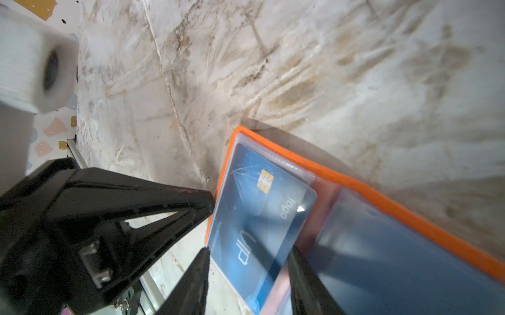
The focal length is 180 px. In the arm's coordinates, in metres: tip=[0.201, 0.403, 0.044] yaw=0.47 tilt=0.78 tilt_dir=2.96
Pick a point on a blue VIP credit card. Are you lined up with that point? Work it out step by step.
Blue VIP credit card: pixel (265, 201)
Going straight down, the gripper lands at: (257, 249)
Gap right in the picture: about 0.007 m
Gap up in the picture: about 0.027 m
Picture right, in the arm's axes = (cos(yaw), sin(yaw)) = (cos(0.47), sin(0.47)) = (0.892, 0.453)
Picture up, in the arm's axes = (-sin(yaw), cos(yaw)) = (-0.453, 0.892)
Move = gap right * picture right + gap up * picture up = 0.007 * (0.892, 0.453) + 0.027 * (-0.453, 0.892) = (-0.006, 0.027) m
Goal = tip + move = (0.201, 0.403) + (-0.006, 0.027) = (0.195, 0.430) m
Distance to move = sqrt((-0.006)^2 + 0.027^2) = 0.028 m
Lined up (within 0.02 m)? 0.028 >= 0.02, so no
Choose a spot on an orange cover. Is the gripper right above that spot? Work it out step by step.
Orange cover: pixel (434, 232)
Going straight down, the gripper lands at: (257, 249)
Gap right in the picture: about 0.073 m
Gap up in the picture: about 0.024 m
Picture right, in the arm's axes = (cos(yaw), sin(yaw)) = (cos(0.47), sin(0.47)) = (0.892, 0.453)
Picture up, in the arm's axes = (-sin(yaw), cos(yaw)) = (-0.453, 0.892)
Move = gap right * picture right + gap up * picture up = 0.073 * (0.892, 0.453) + 0.024 * (-0.453, 0.892) = (0.054, 0.054) m
Goal = tip + move = (0.201, 0.403) + (0.054, 0.054) = (0.255, 0.457) m
Distance to move = sqrt(0.054^2 + 0.054^2) = 0.076 m
Lined up (within 0.02 m)? 0.076 >= 0.02, so no
